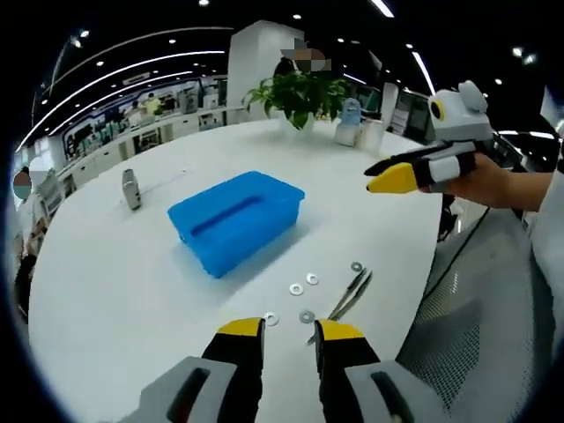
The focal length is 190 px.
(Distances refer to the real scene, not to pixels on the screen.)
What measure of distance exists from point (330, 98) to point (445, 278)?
2.131 ft

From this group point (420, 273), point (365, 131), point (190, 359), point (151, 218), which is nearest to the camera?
point (190, 359)

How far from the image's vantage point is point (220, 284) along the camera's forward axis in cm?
20.4

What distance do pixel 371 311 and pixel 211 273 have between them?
0.623 ft

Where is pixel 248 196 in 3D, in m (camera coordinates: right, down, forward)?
(-0.077, -0.055, 0.328)

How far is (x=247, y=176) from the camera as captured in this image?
1.016 ft

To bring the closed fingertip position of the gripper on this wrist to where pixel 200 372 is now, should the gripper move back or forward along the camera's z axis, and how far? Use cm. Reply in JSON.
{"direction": "back", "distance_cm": 6.7}

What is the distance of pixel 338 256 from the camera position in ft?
0.81

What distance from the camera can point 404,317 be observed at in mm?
175

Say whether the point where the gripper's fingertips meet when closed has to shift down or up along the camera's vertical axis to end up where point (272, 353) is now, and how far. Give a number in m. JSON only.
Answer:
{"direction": "down", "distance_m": 0.063}

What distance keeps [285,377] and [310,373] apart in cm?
2.3

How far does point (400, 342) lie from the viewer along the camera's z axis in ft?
0.49

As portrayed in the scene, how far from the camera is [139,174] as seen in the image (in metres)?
0.45

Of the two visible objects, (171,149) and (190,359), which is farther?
(171,149)

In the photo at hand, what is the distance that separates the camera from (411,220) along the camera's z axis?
0.32 metres

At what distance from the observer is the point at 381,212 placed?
1.095 feet

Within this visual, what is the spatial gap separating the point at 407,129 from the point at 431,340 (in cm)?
592.0

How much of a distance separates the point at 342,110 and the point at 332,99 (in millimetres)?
76

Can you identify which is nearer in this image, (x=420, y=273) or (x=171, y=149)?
(x=420, y=273)

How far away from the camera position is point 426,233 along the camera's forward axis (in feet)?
0.97

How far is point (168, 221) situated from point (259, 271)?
20.2 cm

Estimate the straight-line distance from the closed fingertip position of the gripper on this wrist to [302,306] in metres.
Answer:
0.08

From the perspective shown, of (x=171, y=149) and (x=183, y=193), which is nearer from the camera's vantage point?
(x=183, y=193)

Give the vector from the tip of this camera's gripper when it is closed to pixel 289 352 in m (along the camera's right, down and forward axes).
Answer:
(-0.006, 0.062, 0.035)

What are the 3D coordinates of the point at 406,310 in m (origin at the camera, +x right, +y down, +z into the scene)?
(0.143, 0.104, 0.182)

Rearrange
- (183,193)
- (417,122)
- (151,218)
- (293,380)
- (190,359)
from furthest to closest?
(417,122) → (183,193) → (151,218) → (293,380) → (190,359)

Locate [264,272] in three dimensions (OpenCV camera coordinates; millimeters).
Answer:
(-33, 57, 222)
